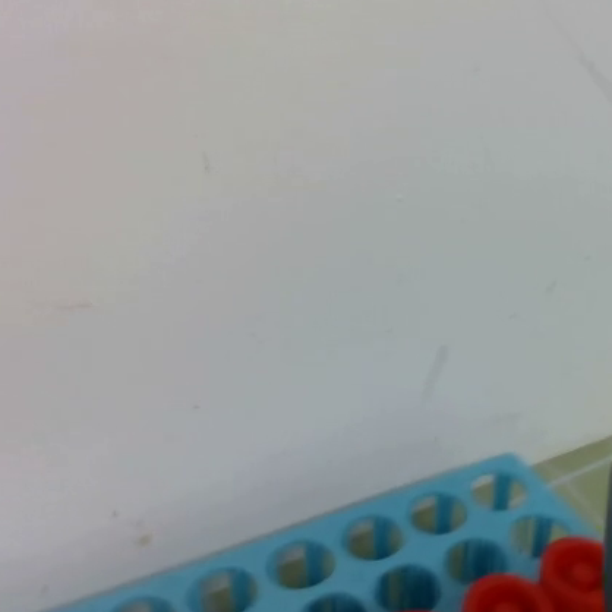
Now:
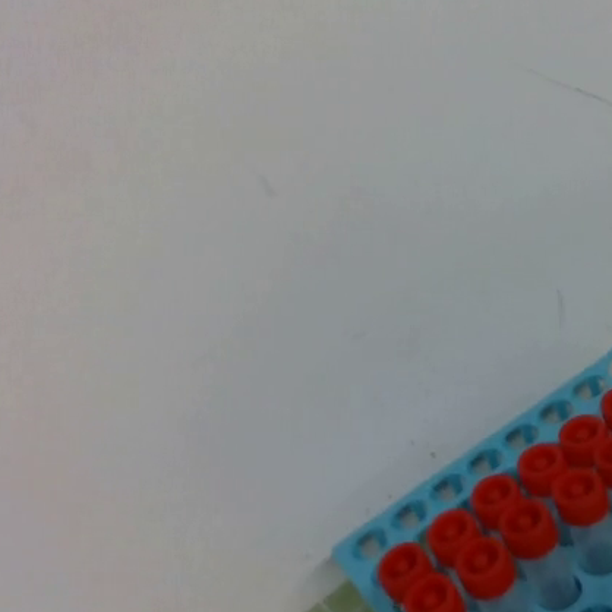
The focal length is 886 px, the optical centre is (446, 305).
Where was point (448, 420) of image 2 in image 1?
[193, 491]
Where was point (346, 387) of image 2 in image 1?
[18, 383]
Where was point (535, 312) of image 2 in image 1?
[399, 365]
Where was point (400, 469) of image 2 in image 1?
[75, 547]
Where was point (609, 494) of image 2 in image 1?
out of view
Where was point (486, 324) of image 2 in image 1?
[317, 357]
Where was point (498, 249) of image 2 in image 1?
[383, 246]
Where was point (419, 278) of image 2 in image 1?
[232, 242]
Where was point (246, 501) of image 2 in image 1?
out of view
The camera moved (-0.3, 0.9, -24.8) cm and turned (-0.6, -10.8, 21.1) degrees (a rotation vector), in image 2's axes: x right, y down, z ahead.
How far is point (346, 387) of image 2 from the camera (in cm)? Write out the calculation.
Same point in image 1: (18, 383)
Lens distortion: small
Corrected for the turn = (18, 383) rotated by (0.6, 10.8, -21.1) degrees = (256, 479)
Shift in y = 479 - 387 = 92 px
Pixels from centre = 479 - 305 = 174 px
Depth = (focal length · move down - pixels from centre · move ahead) / shift = (886 · 0.9 - 174 · (-24.8)) / 92 = (797.4 - (-4315.2)) / 92 = 5112.6 / 92 = 55.6 cm
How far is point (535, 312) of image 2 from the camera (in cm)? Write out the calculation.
Same point in image 1: (399, 365)
Lens distortion: small
Corrected for the turn = (399, 365) rotated by (0.6, 10.8, -21.1) degrees = (586, 339)
Shift in x = 586 - 535 = 51 px
Pixels from centre = 586 - 446 = 140 px
Depth = (focal length · move right - pixels from centre · move ahead) / shift = (886 · (-0.3) - 140 · (-24.8)) / 51 = (-265.8 - (-3472)) / 51 = 3206.2 / 51 = 62.9 cm
